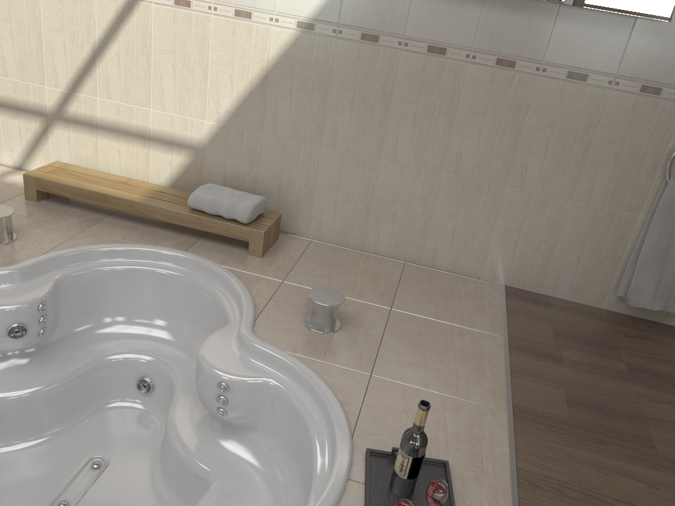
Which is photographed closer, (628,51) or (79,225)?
(628,51)

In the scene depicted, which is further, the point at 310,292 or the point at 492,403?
the point at 310,292

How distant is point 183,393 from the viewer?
2.45 metres

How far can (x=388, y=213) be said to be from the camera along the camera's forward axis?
115 inches

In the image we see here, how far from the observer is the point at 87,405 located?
2581mm

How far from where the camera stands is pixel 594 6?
7.55 ft

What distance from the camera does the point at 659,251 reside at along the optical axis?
2621 millimetres

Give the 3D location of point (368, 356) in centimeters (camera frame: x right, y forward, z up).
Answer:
(12, 221, -39)

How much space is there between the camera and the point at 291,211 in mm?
3049

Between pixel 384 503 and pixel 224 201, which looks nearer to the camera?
pixel 384 503

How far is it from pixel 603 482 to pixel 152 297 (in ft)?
6.50

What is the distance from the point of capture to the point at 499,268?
9.55 ft

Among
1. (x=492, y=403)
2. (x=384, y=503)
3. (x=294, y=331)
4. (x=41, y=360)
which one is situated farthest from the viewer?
(x=41, y=360)

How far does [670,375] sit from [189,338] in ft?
6.85

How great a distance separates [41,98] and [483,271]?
98.3 inches

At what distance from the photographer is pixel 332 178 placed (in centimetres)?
292

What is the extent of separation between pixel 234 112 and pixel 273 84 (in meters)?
0.26

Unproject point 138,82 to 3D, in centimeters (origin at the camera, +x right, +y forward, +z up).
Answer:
(-101, 296, 86)

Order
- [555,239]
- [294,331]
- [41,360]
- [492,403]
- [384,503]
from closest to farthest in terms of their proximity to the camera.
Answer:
[384,503] < [492,403] < [294,331] < [41,360] < [555,239]

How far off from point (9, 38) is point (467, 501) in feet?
10.1

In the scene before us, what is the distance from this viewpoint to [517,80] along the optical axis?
100 inches

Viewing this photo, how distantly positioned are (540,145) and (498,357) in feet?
3.24

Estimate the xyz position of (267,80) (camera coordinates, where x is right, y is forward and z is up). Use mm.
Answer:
(-333, 2802, 829)
